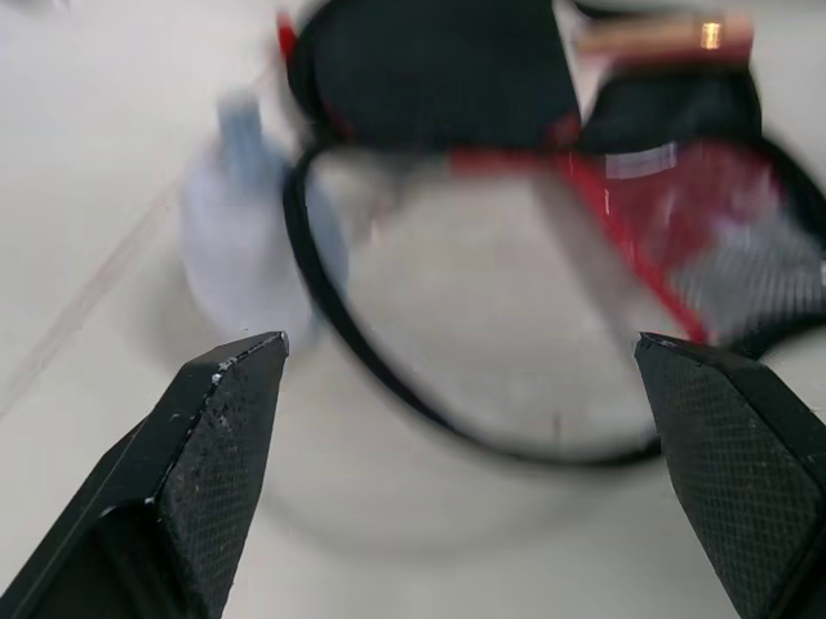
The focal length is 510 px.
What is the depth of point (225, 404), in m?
0.071
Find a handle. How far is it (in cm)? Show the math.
Pixel: (701, 38)
Opposite edges: (578, 38), (753, 38)
Apparent size = 753 - 578 = 175 px
Real size ≈ 9.8 cm
Distance from the camera = focal length · real size / apparent size = 510 · 9.8 / 175 = 28.6 cm
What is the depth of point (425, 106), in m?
0.276
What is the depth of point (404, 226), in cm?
25.4
